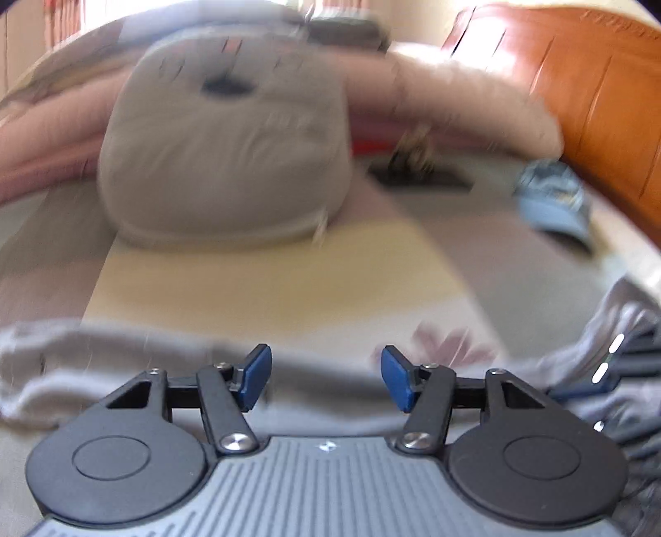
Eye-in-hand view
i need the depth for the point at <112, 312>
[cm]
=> approx. 21.3 centimetres
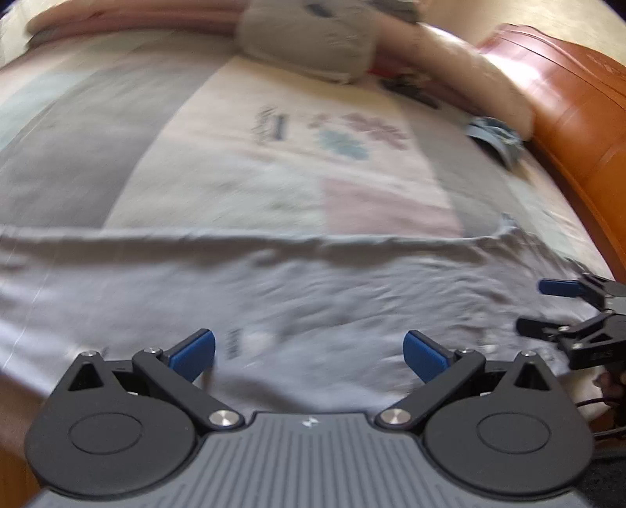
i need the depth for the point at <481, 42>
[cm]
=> approx. 118.1 centimetres
